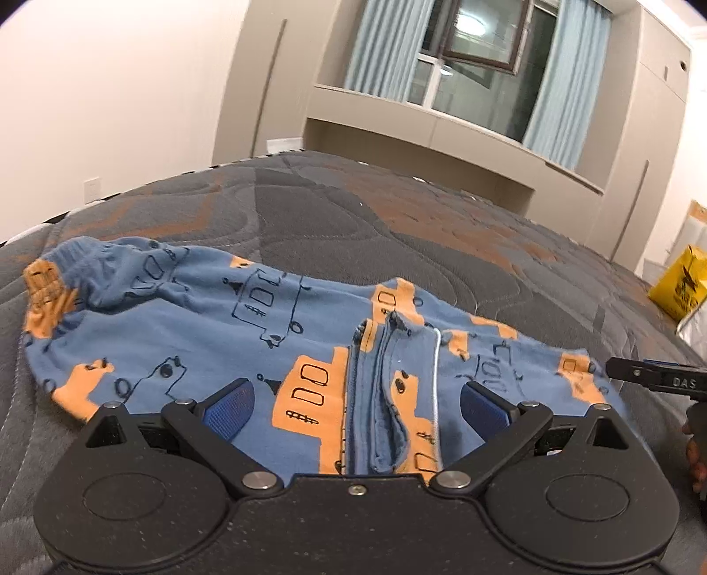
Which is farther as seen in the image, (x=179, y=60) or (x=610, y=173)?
(x=610, y=173)

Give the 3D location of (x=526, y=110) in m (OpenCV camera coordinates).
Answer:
(1.304, -1.524, 2.007)

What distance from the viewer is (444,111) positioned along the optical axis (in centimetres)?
202.4

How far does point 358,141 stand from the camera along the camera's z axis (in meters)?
1.87

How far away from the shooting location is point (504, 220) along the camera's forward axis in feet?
3.17

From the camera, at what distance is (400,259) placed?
387mm

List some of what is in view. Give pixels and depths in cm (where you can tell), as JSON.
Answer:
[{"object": "cuffs", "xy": [389, 397], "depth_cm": 16.0}, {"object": "pants", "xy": [211, 340], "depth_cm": 16.5}, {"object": "quilted bed cover", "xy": [397, 230], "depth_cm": 49.0}, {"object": "yellow bag", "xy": [680, 283]}]

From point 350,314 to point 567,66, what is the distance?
8.246 feet

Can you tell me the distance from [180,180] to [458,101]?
7.397ft

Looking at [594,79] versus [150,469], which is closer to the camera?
[150,469]

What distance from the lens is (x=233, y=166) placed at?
0.65m

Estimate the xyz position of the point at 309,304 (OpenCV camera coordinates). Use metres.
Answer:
(-0.034, -0.001, 0.226)

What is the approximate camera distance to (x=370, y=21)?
1.53 metres

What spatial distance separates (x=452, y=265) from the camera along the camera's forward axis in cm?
41.9

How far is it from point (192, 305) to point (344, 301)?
0.10 metres

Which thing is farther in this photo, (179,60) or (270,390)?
(179,60)

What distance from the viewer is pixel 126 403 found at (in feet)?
0.36

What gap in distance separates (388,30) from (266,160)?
5.333 feet
